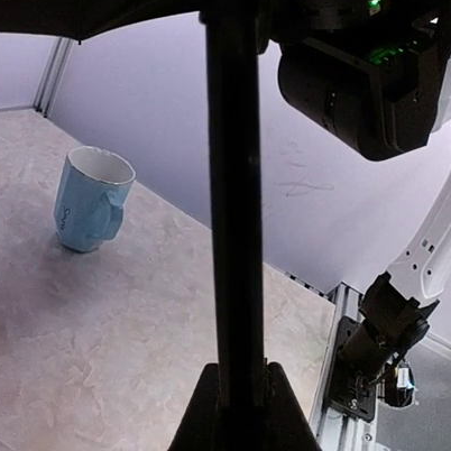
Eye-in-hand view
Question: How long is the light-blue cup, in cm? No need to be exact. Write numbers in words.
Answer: thirteen centimetres

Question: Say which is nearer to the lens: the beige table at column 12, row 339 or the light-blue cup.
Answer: the beige table

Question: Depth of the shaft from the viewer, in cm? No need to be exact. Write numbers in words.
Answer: six centimetres

